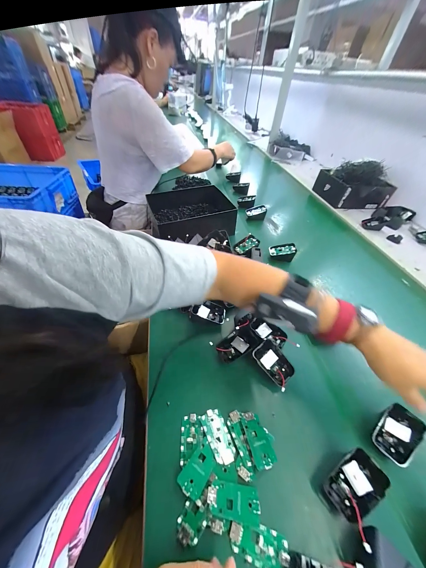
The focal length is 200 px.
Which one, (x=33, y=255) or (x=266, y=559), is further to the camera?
(x=266, y=559)

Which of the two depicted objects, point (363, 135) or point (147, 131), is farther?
point (363, 135)

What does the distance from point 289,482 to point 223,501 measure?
8.9 cm

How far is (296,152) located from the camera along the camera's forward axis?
121.9 cm

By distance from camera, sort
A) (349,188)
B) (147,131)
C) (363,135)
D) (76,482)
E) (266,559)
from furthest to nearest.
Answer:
(363,135)
(349,188)
(147,131)
(266,559)
(76,482)

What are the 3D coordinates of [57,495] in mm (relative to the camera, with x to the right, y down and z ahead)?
(-117, 159, 151)

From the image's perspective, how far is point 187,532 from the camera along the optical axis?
225mm

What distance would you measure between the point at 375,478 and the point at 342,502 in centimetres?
4.8

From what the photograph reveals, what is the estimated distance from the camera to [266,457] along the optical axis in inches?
10.36

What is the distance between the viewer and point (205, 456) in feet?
0.881

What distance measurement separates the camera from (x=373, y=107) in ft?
3.418

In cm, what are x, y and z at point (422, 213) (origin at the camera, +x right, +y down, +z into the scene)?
(78.7, -26.6, 75.2)

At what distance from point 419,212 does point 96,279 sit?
109.4 cm

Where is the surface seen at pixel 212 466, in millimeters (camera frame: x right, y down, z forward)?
(-1, 239, 263)

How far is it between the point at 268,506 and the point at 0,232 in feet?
1.258

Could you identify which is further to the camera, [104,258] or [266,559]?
[266,559]

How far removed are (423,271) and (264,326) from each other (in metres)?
0.558

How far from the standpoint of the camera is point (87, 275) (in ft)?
0.541

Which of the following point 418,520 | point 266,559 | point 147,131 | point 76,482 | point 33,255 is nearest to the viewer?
point 33,255

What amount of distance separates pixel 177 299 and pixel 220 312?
0.622 ft

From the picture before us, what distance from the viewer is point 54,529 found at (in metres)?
0.154

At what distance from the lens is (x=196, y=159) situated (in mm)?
760

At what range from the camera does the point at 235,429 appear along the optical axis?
0.291m
